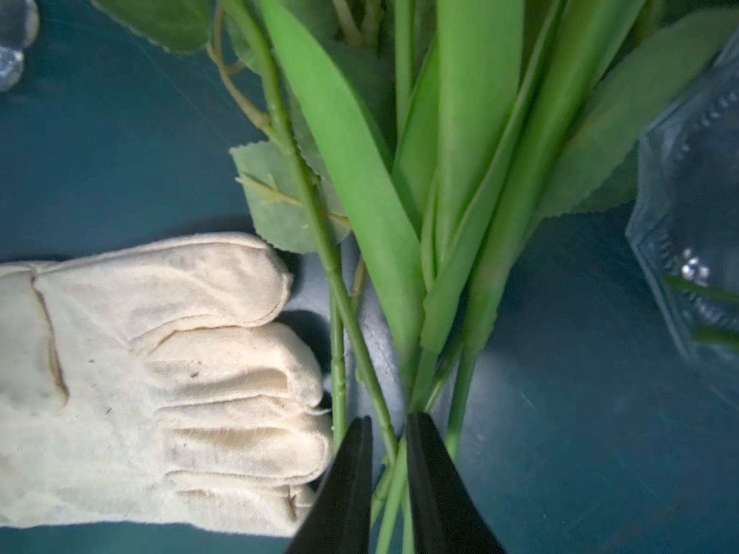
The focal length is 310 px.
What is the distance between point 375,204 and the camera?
0.080 meters

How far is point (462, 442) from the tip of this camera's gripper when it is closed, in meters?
0.052

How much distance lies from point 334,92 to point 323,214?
0.118ft

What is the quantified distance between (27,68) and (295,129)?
0.124 metres

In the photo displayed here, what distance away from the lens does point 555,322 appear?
112 mm

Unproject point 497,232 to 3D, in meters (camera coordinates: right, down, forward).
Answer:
(0.035, -0.011, 0.082)

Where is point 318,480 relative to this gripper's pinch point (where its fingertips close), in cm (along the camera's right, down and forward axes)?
(-2.8, 4.0, 5.0)

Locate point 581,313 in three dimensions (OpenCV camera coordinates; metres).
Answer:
(0.077, 0.012, 0.109)

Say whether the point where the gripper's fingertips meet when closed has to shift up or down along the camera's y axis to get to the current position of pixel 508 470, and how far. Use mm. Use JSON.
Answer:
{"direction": "down", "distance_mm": 30}

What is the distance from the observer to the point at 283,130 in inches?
3.58

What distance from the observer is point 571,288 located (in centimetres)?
10.8

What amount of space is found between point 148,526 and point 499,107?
25.0 centimetres

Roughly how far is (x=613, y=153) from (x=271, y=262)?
0.363 feet

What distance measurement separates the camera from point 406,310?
0.090 metres

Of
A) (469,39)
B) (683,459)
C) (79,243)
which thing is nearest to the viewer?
(469,39)

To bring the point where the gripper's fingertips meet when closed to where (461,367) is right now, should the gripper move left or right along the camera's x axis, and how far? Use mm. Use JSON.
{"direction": "right", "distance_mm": 26}

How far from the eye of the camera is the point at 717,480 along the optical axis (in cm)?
11.7

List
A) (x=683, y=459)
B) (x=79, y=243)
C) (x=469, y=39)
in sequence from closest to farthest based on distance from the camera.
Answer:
(x=469, y=39), (x=683, y=459), (x=79, y=243)

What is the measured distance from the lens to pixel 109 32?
11.5 cm

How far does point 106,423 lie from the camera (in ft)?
0.529

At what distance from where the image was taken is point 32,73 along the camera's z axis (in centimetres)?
12.5

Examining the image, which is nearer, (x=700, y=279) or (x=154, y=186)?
(x=700, y=279)

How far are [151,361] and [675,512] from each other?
228mm

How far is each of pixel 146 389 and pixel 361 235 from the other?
0.134 metres

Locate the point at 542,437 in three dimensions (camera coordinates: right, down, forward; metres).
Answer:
(0.070, 0.060, 0.125)

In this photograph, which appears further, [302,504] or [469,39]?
[302,504]

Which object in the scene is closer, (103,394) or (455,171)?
(455,171)
